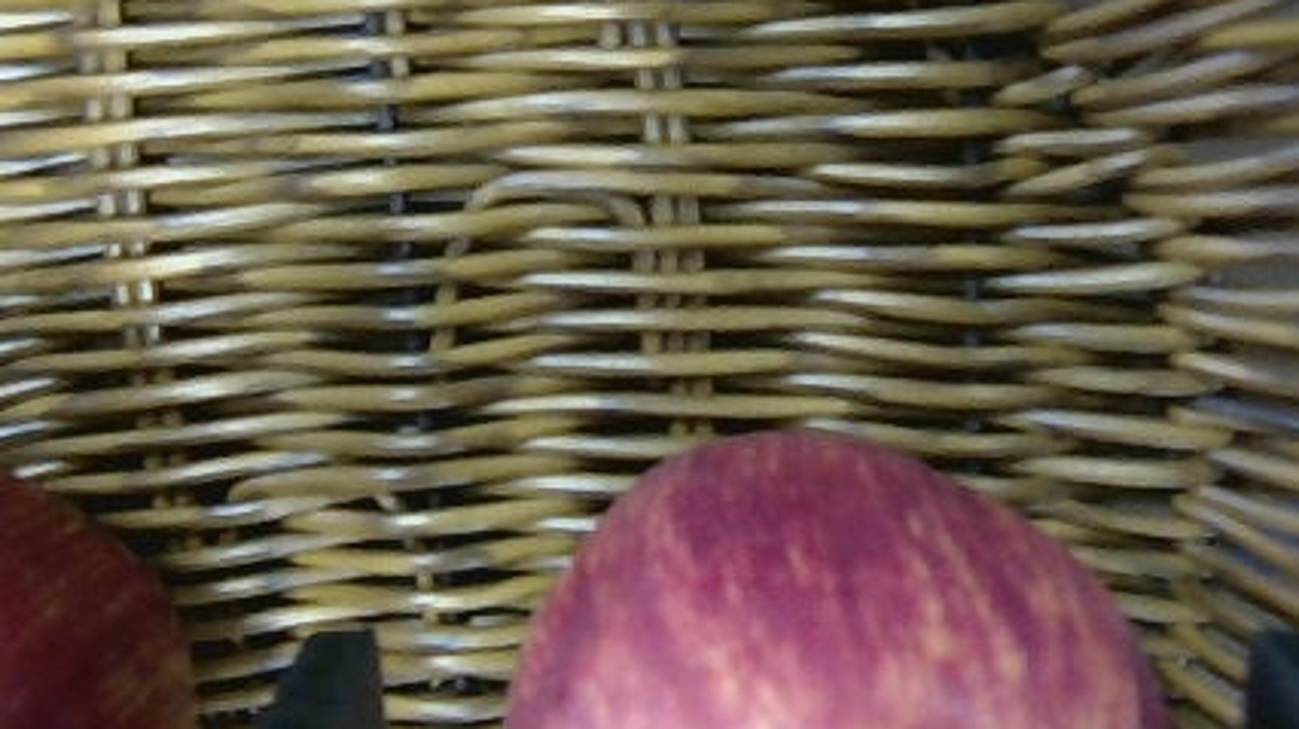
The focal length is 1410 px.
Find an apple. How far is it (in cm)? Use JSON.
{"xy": [824, 703], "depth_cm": 11.1}
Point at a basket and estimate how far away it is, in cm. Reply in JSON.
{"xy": [397, 7], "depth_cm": 15.7}
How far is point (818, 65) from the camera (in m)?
0.160
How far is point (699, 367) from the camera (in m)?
0.166
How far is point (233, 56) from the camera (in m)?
0.160
